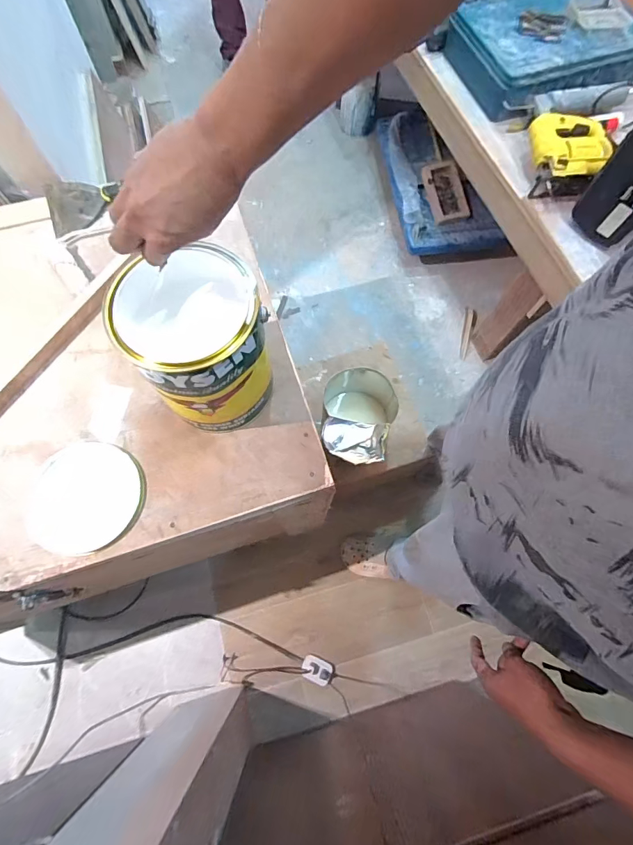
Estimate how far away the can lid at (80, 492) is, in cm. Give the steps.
Endpoints: (28, 500), (145, 500)
Real size ≈ 16.1 cm
Size in pixels = 145 - 28 = 117 px
Focal length ≈ 400 px
Distance from the camera = focal length · real size / size in pixels = 400 · 16.1 / 117 = 55.0 cm
